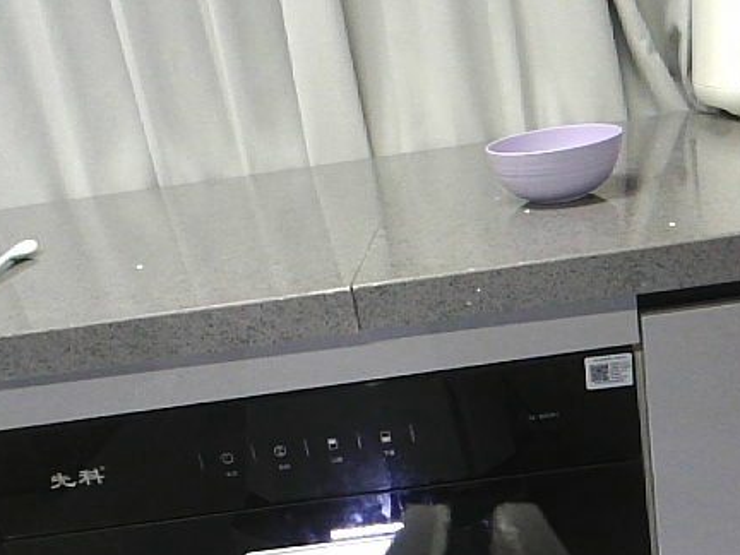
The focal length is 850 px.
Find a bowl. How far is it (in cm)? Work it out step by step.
Position in the image: (555, 163)
Endpoints: (497, 176), (618, 152)
Span in the image = √((618 − 497)² + (176 − 152)²) = 123 px
Actual span ≈ 11.5 cm
Depth = focal length × actual span ÷ span in the image = 850 × 11.5 ÷ 123 = 79.5 cm
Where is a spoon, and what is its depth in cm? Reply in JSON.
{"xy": [23, 249], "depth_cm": 94.5}
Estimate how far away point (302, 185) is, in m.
1.118
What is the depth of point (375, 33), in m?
1.219
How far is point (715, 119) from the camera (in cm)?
113.5
